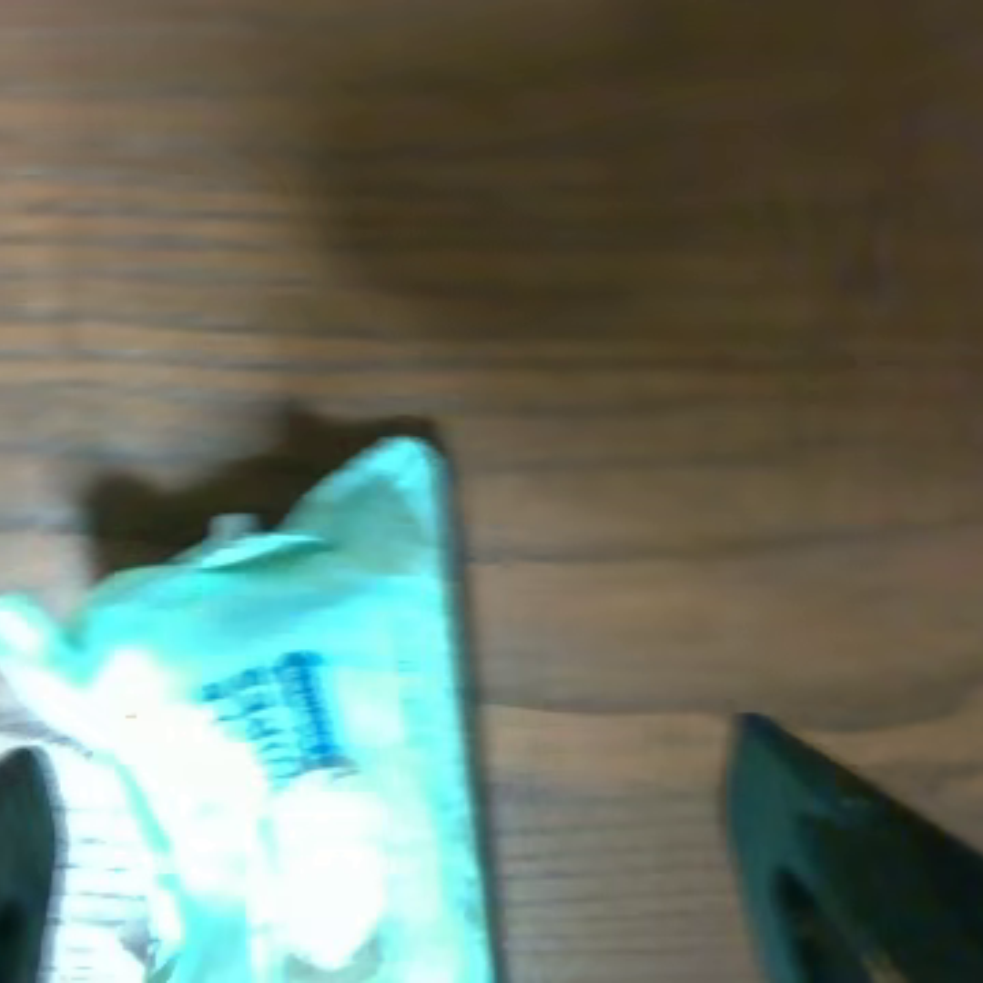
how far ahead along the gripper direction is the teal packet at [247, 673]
1.4in

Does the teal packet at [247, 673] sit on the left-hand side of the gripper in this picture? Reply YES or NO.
YES

